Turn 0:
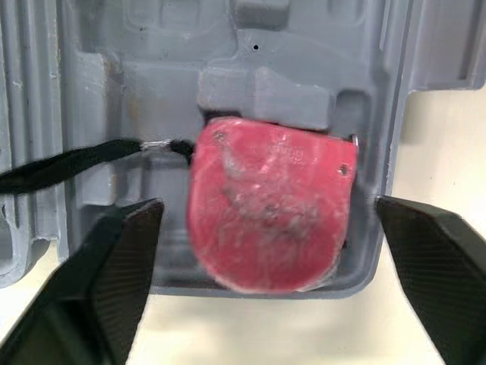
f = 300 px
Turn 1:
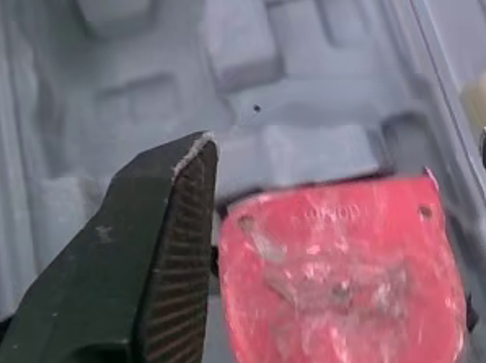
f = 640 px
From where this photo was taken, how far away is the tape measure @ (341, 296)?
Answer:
0.157 m.
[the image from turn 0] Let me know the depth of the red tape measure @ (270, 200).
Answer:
0.096 m.
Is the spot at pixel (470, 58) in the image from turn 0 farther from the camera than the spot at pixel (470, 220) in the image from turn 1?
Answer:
No.
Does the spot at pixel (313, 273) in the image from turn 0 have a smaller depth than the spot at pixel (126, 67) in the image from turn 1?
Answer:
Yes.
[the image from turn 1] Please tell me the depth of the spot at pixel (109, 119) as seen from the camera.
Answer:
0.184 m.
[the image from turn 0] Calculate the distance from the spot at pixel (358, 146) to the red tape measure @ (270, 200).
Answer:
0.044 m.
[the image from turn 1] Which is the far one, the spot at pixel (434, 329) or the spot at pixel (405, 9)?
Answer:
The spot at pixel (405, 9).
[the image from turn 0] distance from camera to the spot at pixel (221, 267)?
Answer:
0.093 m.
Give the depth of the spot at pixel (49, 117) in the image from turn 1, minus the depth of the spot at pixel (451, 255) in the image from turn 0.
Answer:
0.119 m.
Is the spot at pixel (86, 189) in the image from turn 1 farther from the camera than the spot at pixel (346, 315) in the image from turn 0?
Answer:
Yes.
